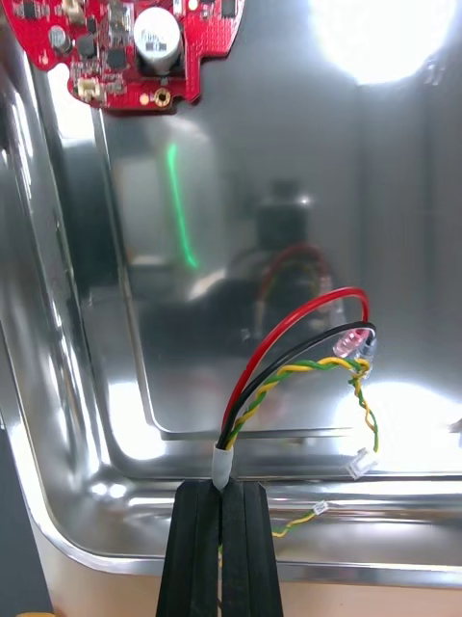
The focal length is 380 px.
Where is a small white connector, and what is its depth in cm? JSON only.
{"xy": [365, 459], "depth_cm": 17.9}
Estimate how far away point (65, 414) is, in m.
0.18
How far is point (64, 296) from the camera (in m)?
0.18
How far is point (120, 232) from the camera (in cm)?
17.0
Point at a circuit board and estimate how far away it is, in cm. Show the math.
Pixel: (108, 54)
Opposite edges: (28, 55), (225, 55)
Apparent span = 225 − 28 = 197 px
Physical span ≈ 7.6 cm
Distance from the camera = focal length × physical span ÷ apparent span = 380 × 7.6 ÷ 197 = 14.7 cm
